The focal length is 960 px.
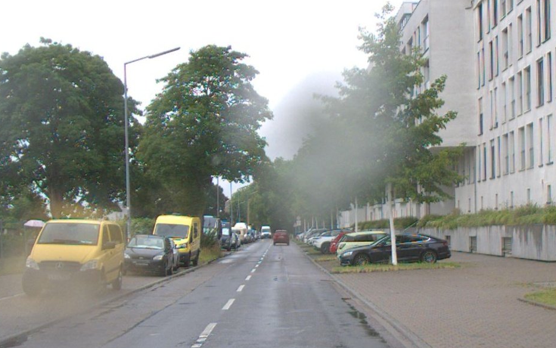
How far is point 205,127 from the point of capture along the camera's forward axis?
61.1m

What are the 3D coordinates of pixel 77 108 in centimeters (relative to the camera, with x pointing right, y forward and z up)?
(-1519, 7404, 467)

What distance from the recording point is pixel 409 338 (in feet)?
43.3

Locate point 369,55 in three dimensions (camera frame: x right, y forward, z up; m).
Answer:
(3.59, 38.00, 4.44)

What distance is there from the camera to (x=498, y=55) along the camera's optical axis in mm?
57652

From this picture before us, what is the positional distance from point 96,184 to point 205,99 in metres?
15.0

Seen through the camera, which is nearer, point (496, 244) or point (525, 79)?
point (496, 244)

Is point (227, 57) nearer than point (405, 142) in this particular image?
No

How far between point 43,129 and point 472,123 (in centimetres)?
3131

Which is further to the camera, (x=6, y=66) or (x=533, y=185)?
(x=6, y=66)

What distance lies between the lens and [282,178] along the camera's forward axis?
221 ft

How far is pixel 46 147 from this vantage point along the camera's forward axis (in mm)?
71952

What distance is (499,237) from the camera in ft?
148

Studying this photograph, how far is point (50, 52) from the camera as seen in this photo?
246 ft

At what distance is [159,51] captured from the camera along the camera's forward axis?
41083mm

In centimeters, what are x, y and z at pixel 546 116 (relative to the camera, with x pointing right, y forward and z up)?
(1341, 4792, 272)

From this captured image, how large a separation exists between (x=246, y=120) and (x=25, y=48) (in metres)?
21.5

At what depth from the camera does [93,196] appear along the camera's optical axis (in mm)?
78351

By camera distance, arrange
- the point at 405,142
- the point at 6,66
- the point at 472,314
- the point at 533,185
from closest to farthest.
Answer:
1. the point at 472,314
2. the point at 405,142
3. the point at 533,185
4. the point at 6,66

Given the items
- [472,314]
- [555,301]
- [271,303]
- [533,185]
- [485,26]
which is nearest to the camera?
[472,314]

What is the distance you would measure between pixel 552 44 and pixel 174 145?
83.3 feet

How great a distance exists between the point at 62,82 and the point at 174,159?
15.1 meters

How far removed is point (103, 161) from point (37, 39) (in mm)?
11122
